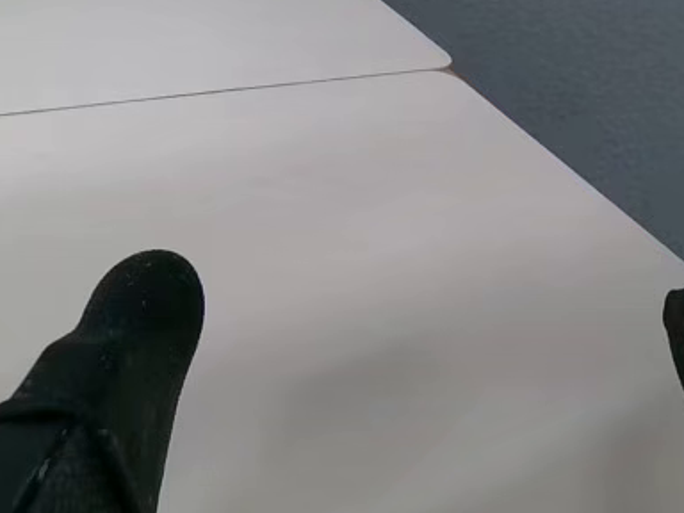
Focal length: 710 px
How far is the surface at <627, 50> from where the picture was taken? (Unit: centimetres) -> 45.8 cm, roughly.
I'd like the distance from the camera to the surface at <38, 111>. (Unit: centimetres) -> It's roughly 28.4 cm from the lens.
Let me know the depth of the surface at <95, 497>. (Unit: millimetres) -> 66 mm.
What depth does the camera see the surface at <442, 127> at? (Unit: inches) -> Looks like 13.0 in.
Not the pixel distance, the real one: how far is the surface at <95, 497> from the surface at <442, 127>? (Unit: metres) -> The distance is about 0.286 m.
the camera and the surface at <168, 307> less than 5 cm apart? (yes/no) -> no
